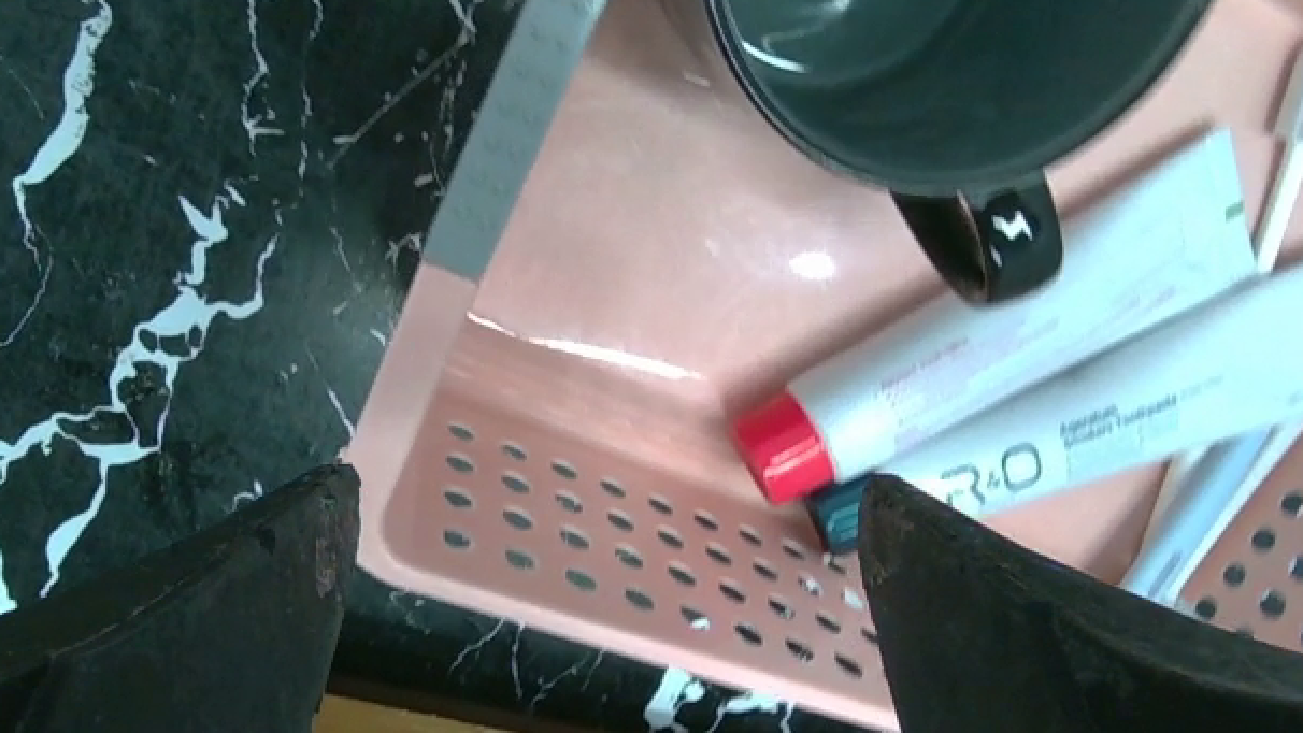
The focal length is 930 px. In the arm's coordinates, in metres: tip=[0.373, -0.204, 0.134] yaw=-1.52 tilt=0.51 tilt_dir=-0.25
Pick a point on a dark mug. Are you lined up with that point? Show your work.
Dark mug: pixel (947, 9)
Going straight down, the gripper lands at: (541, 297)
Error right in the image: about 0.098 m
Error up in the image: about 0.072 m
Image right, in the arm's axes = (cos(yaw), sin(yaw)) = (cos(-1.52), sin(-1.52)) = (0.051, -0.999)
Image up, in the arm's axes = (-sin(yaw), cos(yaw)) = (0.999, 0.051)
Move = error right * image right + error up * image up = 0.098 * (0.051, -0.999) + 0.072 * (0.999, 0.051) = (0.077, -0.094) m
Goal = tip + move = (0.373, -0.204) + (0.077, -0.094) = (0.450, -0.298) m
Length of the move = sqrt(0.077^2 + (-0.094)^2) = 0.122 m
Lined up (within 0.02 m)? 0.122 >= 0.02, so no
